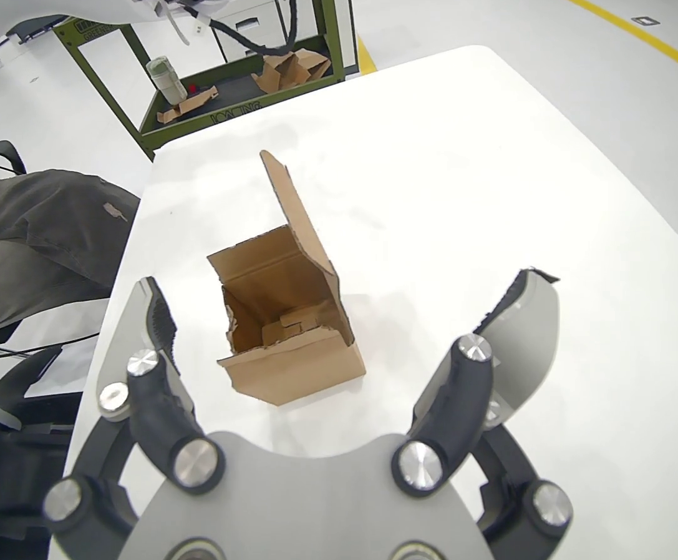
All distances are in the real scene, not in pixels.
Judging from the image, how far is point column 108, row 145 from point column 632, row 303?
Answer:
about 217.2 cm
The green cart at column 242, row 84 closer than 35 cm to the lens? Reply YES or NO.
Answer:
NO
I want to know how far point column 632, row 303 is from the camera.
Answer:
about 23.6 cm
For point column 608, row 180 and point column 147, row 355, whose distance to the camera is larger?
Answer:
point column 608, row 180
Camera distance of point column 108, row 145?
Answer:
about 153.3 cm
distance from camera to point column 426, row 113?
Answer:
about 38.4 cm
